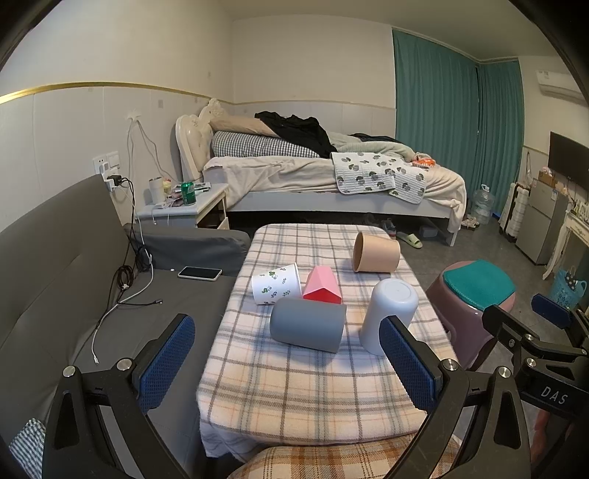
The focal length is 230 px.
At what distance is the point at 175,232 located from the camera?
2.651 feet

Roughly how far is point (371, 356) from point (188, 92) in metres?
1.950

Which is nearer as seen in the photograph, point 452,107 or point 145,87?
point 145,87

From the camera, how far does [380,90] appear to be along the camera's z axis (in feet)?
7.068

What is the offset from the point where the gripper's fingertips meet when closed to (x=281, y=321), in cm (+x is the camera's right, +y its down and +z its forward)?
(-0.7, 6.0, 16.7)

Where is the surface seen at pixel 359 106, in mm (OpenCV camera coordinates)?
(904, -1810, 2294)

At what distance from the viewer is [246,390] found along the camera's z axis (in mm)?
256

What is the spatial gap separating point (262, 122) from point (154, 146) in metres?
0.846

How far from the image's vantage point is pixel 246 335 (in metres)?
0.340

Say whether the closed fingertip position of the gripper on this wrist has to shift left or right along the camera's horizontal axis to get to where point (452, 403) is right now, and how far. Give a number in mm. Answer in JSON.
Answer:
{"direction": "right", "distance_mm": 51}

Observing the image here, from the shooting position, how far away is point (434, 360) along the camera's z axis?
0.065 meters

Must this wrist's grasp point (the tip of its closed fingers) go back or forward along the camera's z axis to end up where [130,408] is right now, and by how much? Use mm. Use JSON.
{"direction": "back", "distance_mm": 88}

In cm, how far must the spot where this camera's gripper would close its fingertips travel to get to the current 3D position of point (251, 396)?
19.7

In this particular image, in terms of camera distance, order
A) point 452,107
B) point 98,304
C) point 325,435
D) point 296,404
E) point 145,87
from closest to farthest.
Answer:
point 325,435 → point 296,404 → point 98,304 → point 145,87 → point 452,107

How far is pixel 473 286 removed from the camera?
0.465 meters

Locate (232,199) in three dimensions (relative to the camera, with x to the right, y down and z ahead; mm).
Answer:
(-365, -355, 1461)

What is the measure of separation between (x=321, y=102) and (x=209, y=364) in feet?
9.509

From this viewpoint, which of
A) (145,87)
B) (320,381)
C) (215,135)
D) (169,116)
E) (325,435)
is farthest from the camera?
(215,135)

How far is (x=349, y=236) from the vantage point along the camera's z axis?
627mm

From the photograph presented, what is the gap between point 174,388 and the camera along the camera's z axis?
16.32 inches

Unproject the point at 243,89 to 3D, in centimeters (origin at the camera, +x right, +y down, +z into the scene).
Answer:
(-53.7, -205.0, 228.2)

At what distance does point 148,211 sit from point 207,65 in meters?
1.666

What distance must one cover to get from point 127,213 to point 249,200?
79.3 cm

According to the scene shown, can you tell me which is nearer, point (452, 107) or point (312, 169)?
point (312, 169)

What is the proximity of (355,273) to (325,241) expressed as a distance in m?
0.156

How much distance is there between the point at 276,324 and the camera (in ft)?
0.983

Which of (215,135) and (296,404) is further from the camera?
(215,135)
